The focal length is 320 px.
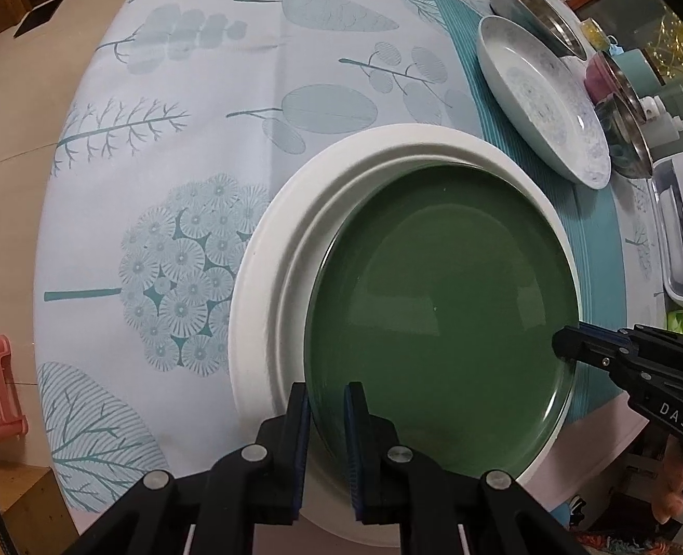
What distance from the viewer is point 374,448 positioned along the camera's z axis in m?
0.076

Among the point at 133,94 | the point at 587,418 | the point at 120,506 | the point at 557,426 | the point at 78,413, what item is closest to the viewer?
the point at 120,506

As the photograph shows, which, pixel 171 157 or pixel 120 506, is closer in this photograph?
pixel 120 506

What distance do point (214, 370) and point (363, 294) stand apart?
2.79 inches

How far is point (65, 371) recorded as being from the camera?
0.327ft

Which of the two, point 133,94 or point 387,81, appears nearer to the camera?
point 133,94

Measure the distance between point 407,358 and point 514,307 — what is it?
0.247ft

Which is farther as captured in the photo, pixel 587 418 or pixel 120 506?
pixel 587 418

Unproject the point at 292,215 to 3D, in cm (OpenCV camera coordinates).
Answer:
(-1.9, -2.5, 12.3)

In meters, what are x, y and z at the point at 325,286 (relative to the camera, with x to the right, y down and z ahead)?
(-0.006, 0.003, 0.122)

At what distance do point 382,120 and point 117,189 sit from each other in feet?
0.467

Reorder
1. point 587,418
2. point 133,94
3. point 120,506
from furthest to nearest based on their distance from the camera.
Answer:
point 587,418, point 133,94, point 120,506

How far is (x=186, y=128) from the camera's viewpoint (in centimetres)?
13.1

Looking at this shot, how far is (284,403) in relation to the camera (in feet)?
0.370

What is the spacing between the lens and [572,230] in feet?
0.712

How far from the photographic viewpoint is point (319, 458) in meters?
0.114

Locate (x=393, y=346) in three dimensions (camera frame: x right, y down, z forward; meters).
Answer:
(0.022, 0.029, 0.133)

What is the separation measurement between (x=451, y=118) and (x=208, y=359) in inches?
7.86

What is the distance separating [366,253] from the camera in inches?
5.24

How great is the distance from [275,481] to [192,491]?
0.072ft

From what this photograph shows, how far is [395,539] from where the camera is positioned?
0.118m

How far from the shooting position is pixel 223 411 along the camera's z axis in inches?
4.81

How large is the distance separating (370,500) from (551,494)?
260mm
